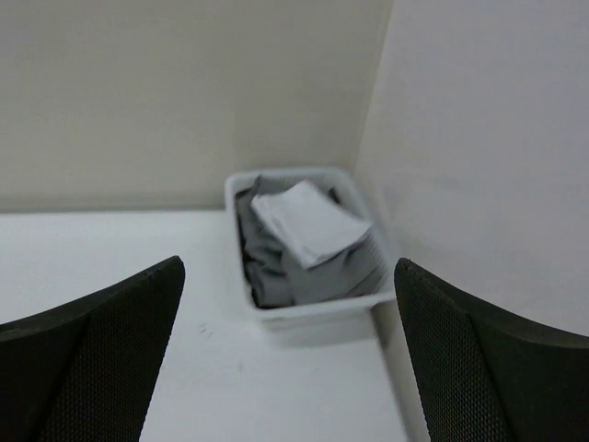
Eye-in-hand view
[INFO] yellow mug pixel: not in frame
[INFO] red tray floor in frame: no
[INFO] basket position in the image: x=313, y=313
